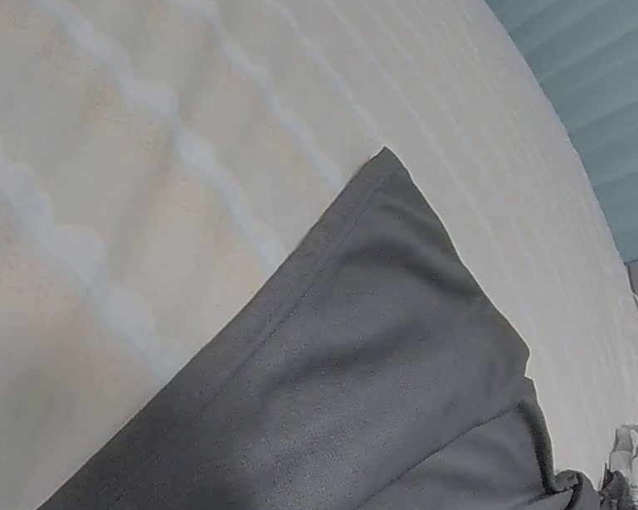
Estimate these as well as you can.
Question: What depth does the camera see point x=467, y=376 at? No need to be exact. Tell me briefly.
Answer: I'd estimate 0.28 m.

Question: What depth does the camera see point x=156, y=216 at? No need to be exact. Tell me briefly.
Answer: I'd estimate 0.15 m.

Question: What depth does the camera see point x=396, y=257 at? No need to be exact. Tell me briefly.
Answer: I'd estimate 0.26 m.

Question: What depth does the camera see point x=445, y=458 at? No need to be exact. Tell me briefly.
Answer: I'd estimate 0.24 m.

